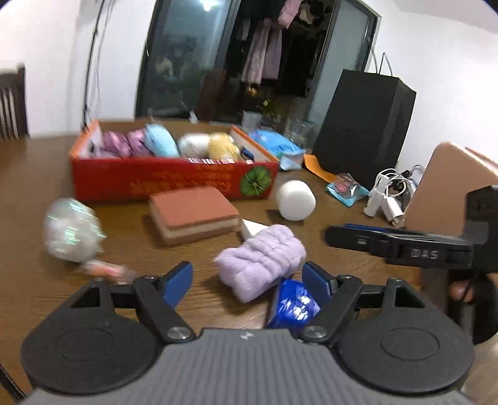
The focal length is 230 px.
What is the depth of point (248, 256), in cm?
21.5
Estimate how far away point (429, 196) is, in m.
0.38
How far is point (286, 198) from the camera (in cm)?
34.9
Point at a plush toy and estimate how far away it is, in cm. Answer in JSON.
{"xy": [220, 148], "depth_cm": 45.6}
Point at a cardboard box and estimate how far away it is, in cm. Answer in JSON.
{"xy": [128, 179], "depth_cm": 29.0}
